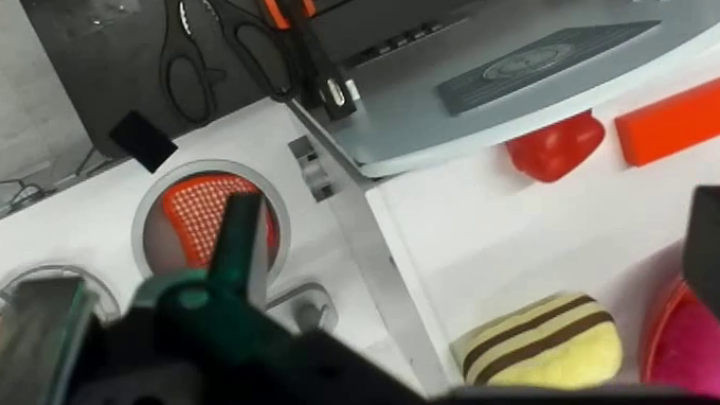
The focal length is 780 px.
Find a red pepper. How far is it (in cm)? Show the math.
Location: (555, 148)
Edges: (516, 166), (604, 133)
Span in the image = √((604 − 516)² + (166 − 133)²) = 94 px
Physical span ≈ 5.0 cm
Distance from the camera = focal length × physical span / span in the image = 780 × 5.0 / 94 = 41.5 cm
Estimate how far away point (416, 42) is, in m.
0.731
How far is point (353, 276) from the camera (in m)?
0.839
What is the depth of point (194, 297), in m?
0.114
